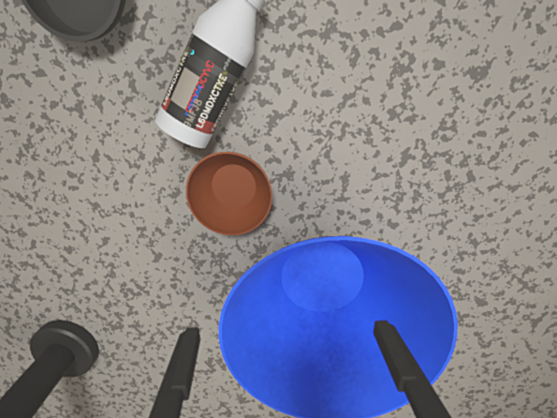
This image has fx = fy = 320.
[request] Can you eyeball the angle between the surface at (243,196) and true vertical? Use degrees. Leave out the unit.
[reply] 90
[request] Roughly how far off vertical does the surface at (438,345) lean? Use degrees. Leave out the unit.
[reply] 23
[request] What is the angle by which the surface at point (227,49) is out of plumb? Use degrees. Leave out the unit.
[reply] 68
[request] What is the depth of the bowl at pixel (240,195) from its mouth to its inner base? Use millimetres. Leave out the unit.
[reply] 33
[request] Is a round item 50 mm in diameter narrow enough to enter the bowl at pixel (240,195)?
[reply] yes
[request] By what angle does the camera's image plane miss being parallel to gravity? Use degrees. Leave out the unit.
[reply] 70
